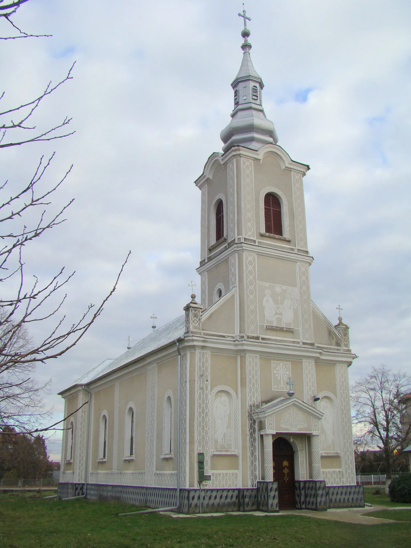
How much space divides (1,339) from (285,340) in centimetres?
1803

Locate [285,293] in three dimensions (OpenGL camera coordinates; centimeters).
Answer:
(352, -87, -2322)

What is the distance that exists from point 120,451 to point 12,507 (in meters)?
5.37

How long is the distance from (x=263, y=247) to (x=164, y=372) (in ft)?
22.8

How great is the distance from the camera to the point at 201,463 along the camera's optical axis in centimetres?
1867

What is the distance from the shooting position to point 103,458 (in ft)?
92.4

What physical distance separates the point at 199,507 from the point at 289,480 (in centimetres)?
428

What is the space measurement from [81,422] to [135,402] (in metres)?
7.90

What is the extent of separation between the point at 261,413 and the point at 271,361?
252cm

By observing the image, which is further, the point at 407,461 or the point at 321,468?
the point at 407,461

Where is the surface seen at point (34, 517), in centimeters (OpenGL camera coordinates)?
(-630, -896, -1936)

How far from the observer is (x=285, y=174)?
2552 cm

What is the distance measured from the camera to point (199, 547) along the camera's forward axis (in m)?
12.4

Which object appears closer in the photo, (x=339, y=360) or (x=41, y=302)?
(x=41, y=302)

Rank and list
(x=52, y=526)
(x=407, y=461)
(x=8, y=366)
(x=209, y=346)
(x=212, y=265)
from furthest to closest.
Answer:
(x=407, y=461) → (x=212, y=265) → (x=209, y=346) → (x=52, y=526) → (x=8, y=366)

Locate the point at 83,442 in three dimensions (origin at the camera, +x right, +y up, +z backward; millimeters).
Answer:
(-7065, -9781, -30516)

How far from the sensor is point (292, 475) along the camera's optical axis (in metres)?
20.9

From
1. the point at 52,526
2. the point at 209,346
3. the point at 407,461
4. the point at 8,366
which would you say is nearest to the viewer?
the point at 8,366

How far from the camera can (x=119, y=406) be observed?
2702 centimetres

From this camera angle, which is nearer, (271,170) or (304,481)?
(304,481)

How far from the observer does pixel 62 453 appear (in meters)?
33.8

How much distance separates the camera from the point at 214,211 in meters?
26.0

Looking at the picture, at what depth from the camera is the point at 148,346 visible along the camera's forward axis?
28703mm
